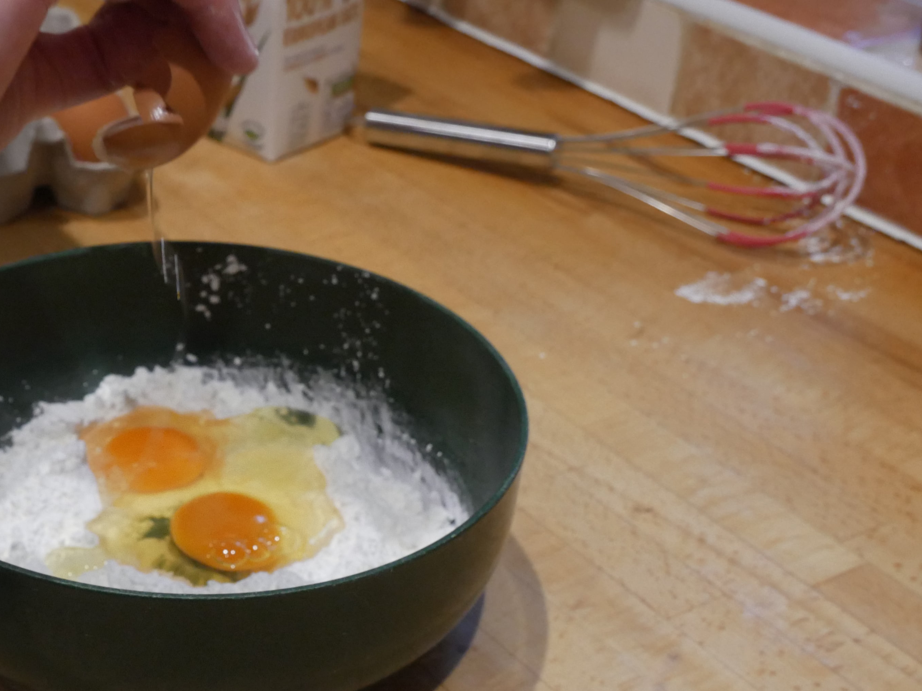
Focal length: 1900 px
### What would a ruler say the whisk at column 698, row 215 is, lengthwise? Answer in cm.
25.3 centimetres

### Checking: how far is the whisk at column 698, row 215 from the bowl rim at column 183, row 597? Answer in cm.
47.5 centimetres

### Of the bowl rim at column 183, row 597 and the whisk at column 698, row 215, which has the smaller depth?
The bowl rim

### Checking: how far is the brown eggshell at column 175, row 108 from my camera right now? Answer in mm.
673 millimetres

